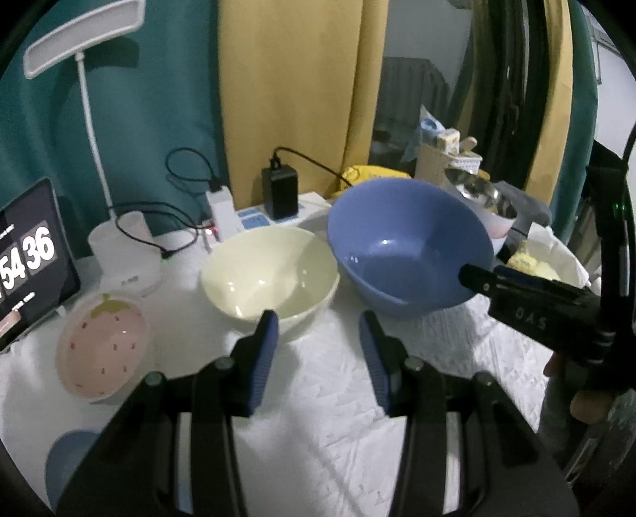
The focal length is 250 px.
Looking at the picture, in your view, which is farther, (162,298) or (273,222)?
(273,222)

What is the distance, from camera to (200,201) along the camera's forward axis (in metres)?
0.34

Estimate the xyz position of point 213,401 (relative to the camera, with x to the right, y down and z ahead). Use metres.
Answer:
(-0.030, 0.042, 0.058)

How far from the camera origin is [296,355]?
0.693ft

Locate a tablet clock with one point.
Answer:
(28, 259)

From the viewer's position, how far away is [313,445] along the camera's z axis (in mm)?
148

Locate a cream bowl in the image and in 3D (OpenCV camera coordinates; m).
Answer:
(270, 275), at (-0.050, 0.019, 0.266)

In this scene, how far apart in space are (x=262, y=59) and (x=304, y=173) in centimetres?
18.8

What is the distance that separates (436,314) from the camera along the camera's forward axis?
244 millimetres

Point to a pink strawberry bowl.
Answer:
(101,350)

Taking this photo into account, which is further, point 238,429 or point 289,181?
point 289,181

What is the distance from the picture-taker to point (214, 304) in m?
0.17

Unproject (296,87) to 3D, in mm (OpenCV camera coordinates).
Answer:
(-25, -218, 259)

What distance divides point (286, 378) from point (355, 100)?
1.191ft

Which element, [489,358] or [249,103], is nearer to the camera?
[489,358]

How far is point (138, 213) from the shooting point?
10.19 inches

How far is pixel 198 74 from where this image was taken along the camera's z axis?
0.745ft

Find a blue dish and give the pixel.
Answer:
[68,453]

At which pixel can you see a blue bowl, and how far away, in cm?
(410, 247), 29.3 cm

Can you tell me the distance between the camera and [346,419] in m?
0.17

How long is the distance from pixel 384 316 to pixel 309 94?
28.9 cm

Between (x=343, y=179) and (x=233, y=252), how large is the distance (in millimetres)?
189
